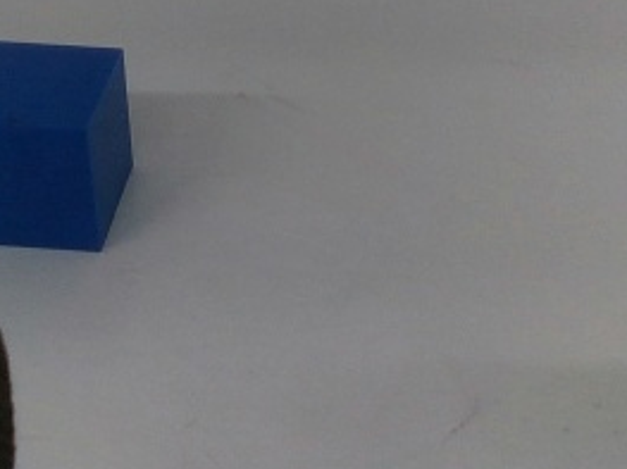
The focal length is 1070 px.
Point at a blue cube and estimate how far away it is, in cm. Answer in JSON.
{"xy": [32, 110], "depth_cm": 34.0}
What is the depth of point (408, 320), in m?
0.334
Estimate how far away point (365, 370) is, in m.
0.316
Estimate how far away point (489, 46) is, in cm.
48.4
